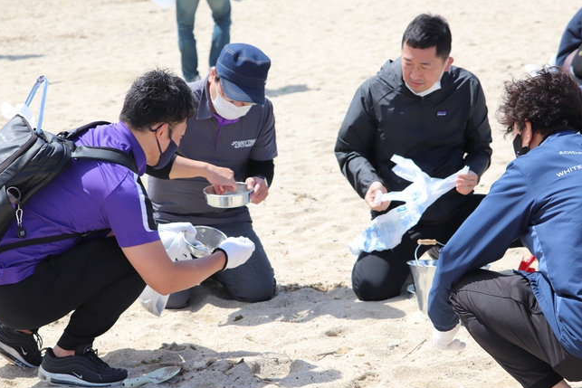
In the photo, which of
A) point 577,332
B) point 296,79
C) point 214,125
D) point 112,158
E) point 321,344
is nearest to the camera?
point 577,332

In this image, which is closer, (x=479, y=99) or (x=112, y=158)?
(x=112, y=158)

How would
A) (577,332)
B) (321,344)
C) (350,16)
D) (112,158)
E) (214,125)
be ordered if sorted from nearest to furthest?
(577,332) < (112,158) < (321,344) < (214,125) < (350,16)

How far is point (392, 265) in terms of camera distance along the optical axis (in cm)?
370

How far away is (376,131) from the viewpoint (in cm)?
389

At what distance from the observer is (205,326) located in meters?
3.42

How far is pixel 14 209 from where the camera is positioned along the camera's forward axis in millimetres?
2483

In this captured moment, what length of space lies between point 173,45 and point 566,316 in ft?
27.8

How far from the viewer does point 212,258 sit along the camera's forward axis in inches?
111

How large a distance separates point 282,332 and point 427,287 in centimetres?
72

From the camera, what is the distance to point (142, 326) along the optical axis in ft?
11.0

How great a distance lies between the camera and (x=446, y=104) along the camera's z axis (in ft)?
12.4

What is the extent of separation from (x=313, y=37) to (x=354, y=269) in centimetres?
701

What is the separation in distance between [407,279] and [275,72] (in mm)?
5092

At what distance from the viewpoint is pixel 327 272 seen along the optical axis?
4.03 metres

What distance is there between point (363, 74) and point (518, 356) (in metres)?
6.09

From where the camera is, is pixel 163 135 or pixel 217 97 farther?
pixel 217 97

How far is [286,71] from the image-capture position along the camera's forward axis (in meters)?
8.55

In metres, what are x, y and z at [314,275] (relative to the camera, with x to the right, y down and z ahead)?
(0.13, 0.47, 4.00)

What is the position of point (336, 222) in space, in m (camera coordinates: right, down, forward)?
(0.30, 0.19, 4.62)

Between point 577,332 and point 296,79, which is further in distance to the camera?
point 296,79

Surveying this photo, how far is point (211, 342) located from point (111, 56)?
6.78 m

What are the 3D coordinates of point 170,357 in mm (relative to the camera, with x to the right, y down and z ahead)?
(-524, 713, 3040)
